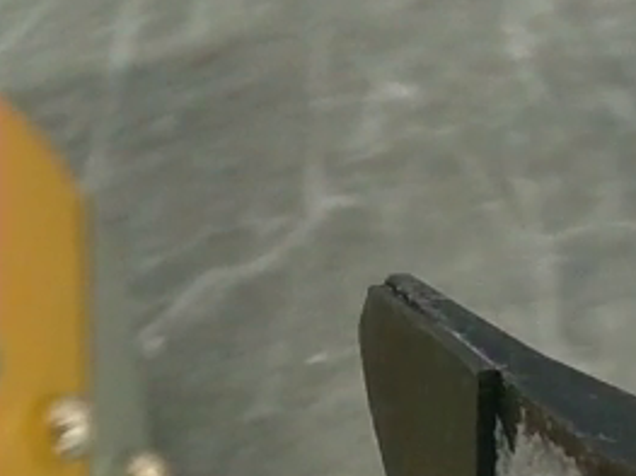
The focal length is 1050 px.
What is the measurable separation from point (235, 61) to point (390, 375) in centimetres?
42.6

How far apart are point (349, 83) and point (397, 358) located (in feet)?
1.336

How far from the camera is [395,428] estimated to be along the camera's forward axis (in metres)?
0.137

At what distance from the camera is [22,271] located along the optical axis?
1.092 feet

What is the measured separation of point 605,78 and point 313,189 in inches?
5.67

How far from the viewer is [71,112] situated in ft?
1.807

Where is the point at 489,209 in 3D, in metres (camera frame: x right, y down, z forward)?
(0.075, -0.014, 0.496)

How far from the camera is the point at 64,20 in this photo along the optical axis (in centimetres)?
57.7

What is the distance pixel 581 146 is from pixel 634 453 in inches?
16.91

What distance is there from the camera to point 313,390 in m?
0.473

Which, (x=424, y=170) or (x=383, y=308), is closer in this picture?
(x=383, y=308)

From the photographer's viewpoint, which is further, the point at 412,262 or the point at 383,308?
the point at 412,262

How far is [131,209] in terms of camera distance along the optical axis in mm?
523

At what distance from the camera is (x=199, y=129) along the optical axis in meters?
0.535

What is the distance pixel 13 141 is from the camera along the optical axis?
1.128ft

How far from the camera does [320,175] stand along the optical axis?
20.27 inches

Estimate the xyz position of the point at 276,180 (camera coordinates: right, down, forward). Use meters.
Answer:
(-0.022, -0.029, 0.517)

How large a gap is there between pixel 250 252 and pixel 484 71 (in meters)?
0.144

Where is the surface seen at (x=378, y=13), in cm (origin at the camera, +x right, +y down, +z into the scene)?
(2.9, -11.6, 54.7)

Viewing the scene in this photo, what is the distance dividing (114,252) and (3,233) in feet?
0.629
